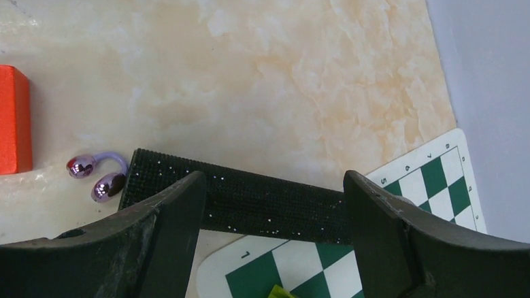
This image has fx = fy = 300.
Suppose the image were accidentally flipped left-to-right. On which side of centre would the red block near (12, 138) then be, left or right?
right
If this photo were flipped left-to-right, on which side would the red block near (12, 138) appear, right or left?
right
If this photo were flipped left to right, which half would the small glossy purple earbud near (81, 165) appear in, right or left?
right
